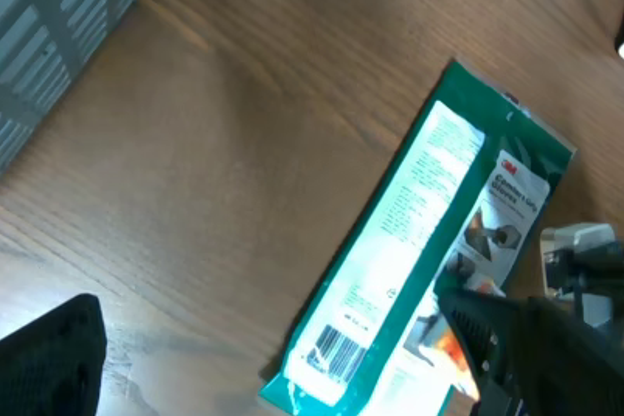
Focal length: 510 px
Considering the location of the barcode seen at [336, 354], what displacement along the camera's left/right, up/down and forward/back would the package seen at [374, 368] need to reach it?
Answer:
2.9cm left, 1.3cm up, 0.6cm back
In terms of width, is the barcode larger than 2cm? Yes or no?
Answer:
yes
